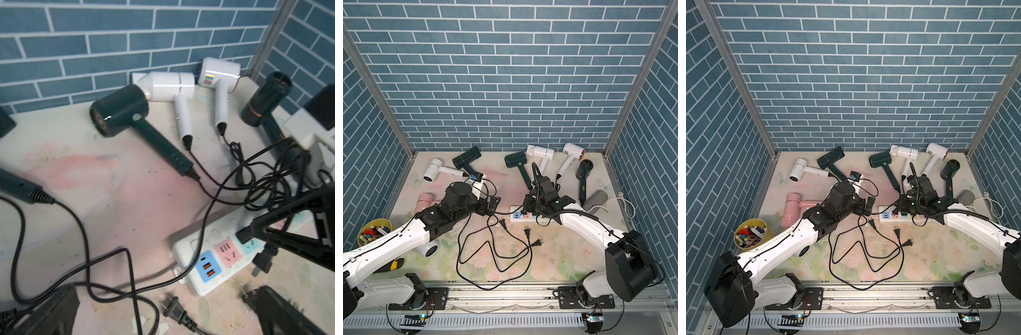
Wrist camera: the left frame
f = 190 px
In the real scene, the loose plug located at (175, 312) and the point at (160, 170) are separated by 0.23 meters, point to point.
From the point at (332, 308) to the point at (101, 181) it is 0.44 meters.
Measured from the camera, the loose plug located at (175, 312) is 0.25 meters away.
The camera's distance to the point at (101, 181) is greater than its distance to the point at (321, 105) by 0.20 meters.
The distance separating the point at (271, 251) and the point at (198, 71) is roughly 0.53 meters.
